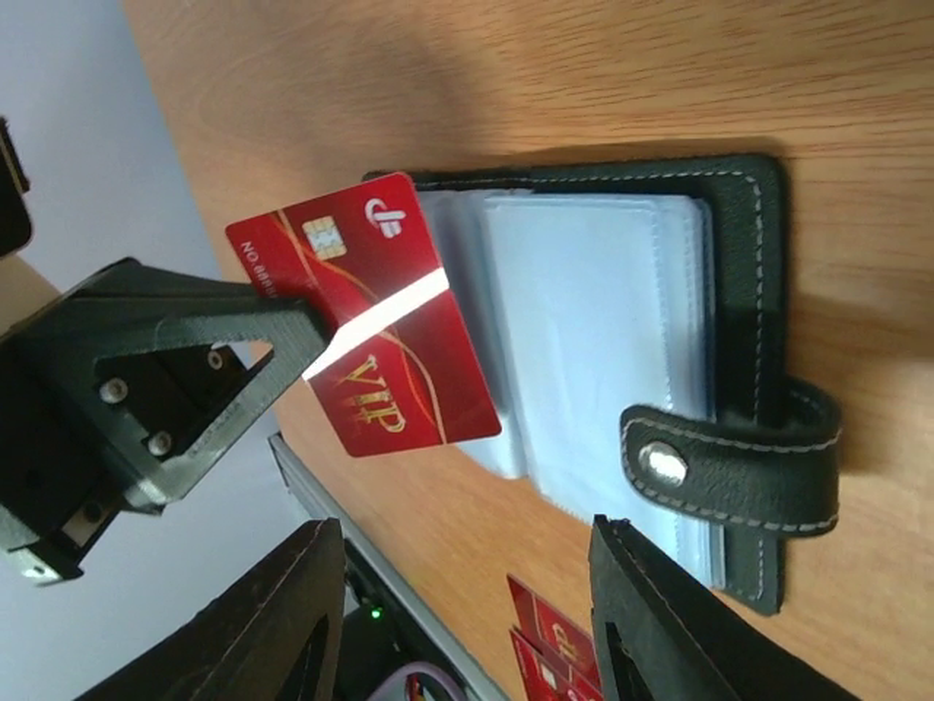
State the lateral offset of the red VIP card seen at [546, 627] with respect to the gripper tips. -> 3.5 cm right
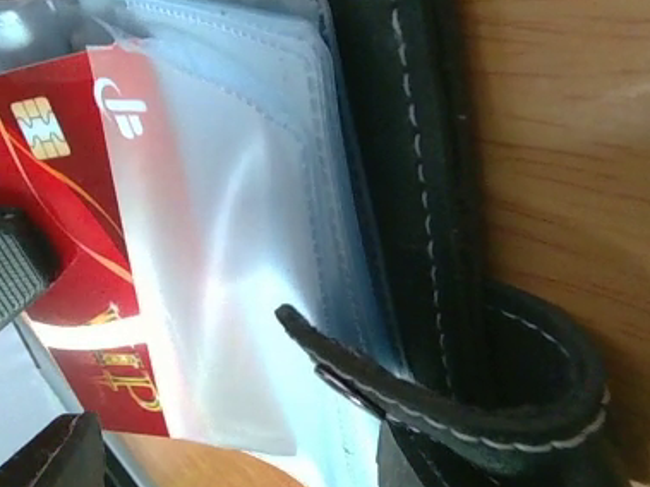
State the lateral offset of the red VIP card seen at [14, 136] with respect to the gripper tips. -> 3.9 cm left
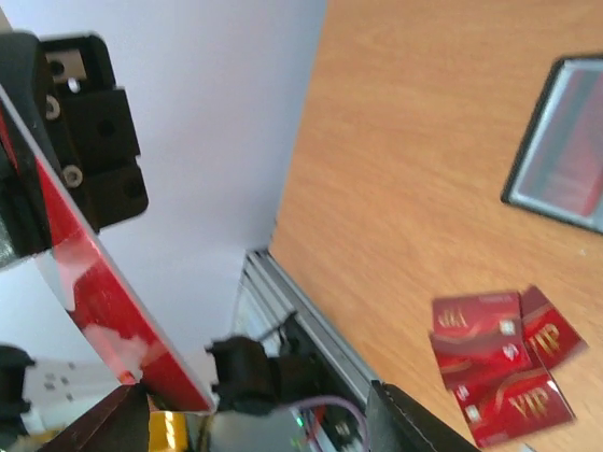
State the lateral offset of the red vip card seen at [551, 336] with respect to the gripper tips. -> 20.1 cm right
